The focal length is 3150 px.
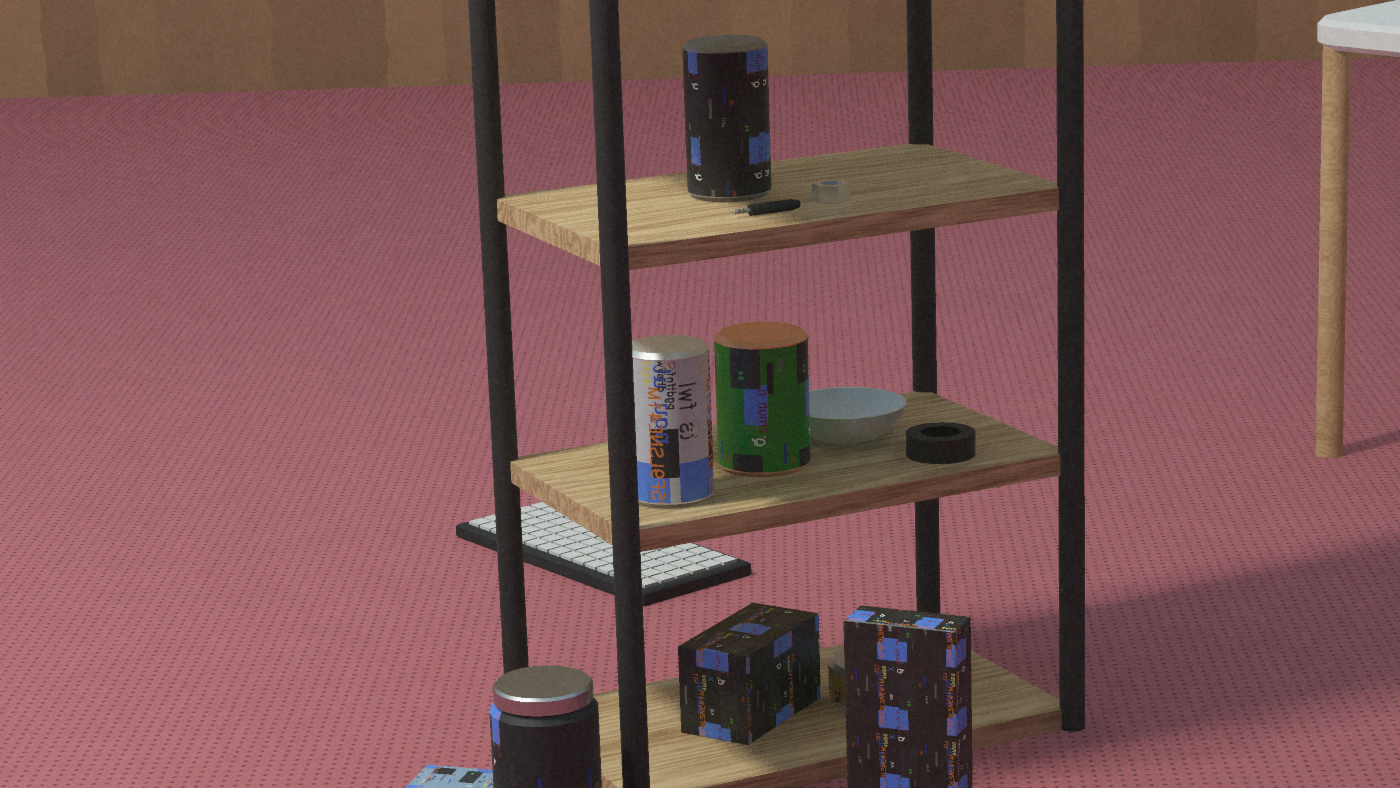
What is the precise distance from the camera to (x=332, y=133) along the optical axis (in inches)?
211.35

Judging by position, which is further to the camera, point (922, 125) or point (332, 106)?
point (332, 106)

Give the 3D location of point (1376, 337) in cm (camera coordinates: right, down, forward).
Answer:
(81.2, -6.8, 377.8)

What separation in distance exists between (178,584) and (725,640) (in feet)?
2.329

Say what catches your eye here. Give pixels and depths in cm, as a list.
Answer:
- can (762, 399): 245.7 cm
- nut (831, 191): 242.4 cm

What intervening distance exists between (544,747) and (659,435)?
0.841 ft

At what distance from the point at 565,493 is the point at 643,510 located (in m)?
0.081

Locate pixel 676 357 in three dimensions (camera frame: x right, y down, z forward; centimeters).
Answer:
(-1.8, -2.8, 237.3)

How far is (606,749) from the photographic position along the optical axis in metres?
2.515

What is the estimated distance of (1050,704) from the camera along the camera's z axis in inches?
101.51

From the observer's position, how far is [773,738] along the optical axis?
252.6 cm

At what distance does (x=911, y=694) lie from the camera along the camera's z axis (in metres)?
2.349

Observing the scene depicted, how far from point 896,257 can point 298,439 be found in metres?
1.090

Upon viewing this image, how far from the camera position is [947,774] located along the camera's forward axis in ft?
7.723

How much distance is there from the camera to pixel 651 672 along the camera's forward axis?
2735mm

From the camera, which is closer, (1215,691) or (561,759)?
(561,759)

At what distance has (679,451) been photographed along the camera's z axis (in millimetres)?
2391

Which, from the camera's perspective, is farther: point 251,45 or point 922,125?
point 251,45
